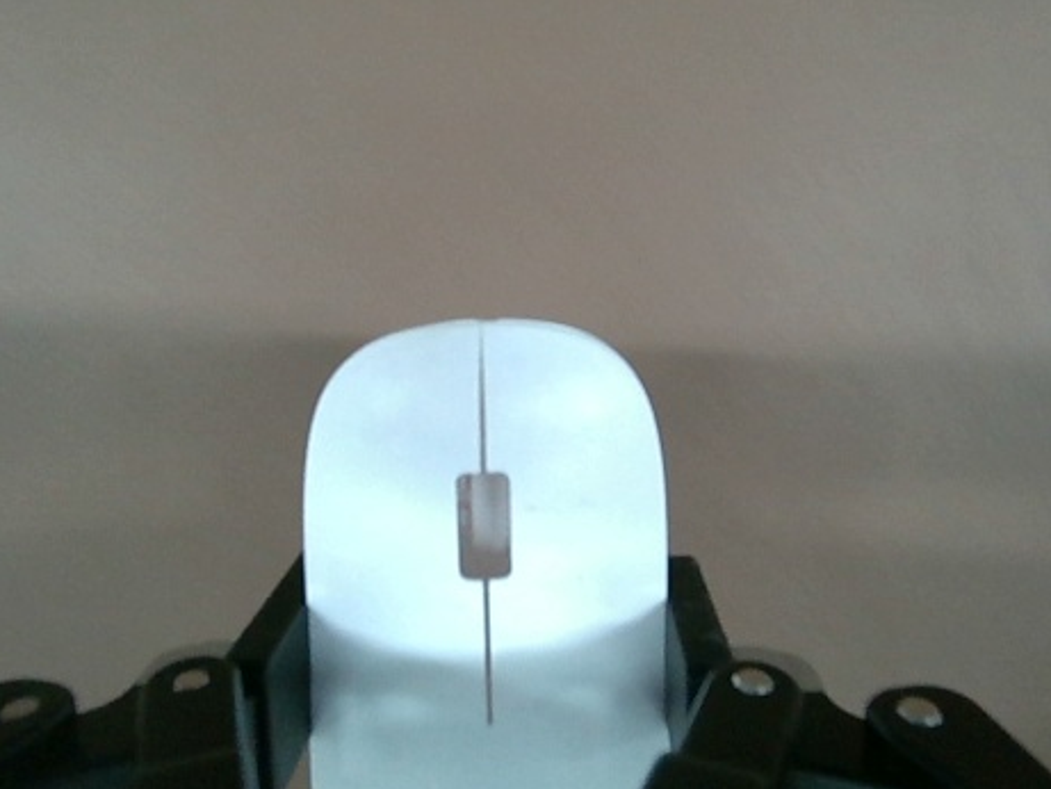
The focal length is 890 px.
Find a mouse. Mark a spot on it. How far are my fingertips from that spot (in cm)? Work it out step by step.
Where the fingertips would meet: at (496, 631), depth: about 16.4 cm
Mouse: at (486, 475), depth: about 13.1 cm
Forward = object depth - fingertip depth = 13.1 - 16.4 = -3.3 cm
Right of the fingertips: about 0.1 cm
Down from the fingertips: about -3.6 cm
Distance = sqrt(forward^2 + right^2 + down^2) = sqrt((-3.3)^2 + 0.1^2 + (-3.6)^2) = 4.9 cm
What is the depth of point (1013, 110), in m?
0.218
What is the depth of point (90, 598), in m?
0.210
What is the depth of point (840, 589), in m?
0.216
